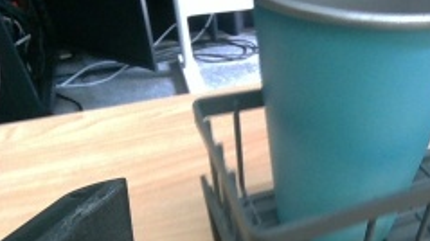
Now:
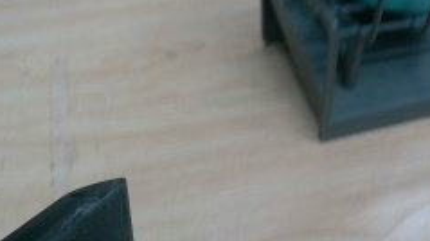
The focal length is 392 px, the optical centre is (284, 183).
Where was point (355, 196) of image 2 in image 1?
out of view
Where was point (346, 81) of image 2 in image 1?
out of view
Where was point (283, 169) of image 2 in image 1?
out of view
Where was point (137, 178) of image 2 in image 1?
out of view
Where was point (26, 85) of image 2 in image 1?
out of view
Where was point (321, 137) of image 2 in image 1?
out of view
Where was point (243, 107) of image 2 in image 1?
out of view
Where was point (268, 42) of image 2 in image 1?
out of view
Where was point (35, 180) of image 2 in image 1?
out of view
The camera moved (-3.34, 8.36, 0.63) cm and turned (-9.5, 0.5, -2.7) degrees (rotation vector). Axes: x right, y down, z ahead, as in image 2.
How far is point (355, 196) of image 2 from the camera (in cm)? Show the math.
In image 1: out of view, so can't triangulate
Depth ≈ 17.1 cm
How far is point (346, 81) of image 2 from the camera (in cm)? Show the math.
In image 1: out of view, so can't triangulate
Depth ≈ 18.8 cm
